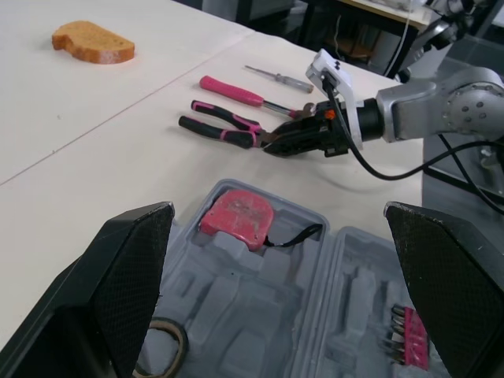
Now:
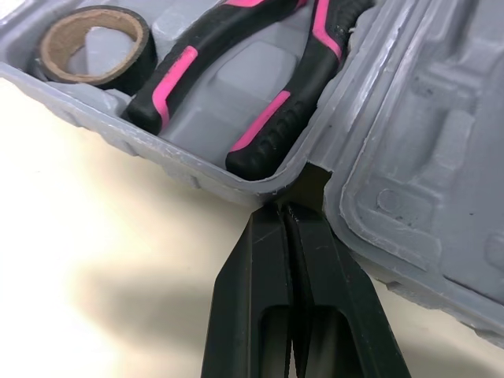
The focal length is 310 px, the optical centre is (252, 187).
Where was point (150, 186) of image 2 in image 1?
out of view
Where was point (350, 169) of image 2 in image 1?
out of view
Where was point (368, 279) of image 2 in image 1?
on the gripper
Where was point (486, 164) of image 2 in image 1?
out of view
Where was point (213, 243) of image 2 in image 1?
out of view
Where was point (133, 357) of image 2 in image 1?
out of view
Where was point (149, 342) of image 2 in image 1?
out of view
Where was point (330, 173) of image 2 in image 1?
out of view
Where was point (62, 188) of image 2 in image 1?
out of view
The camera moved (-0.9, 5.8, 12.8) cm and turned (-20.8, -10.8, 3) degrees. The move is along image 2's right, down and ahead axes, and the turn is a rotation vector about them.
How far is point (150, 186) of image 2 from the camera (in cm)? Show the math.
In image 1: out of view, so can't triangulate
Estimated depth ≈ 10.2 cm
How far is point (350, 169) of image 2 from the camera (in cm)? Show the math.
In image 1: out of view, so can't triangulate
Estimated depth ≈ 8.4 cm
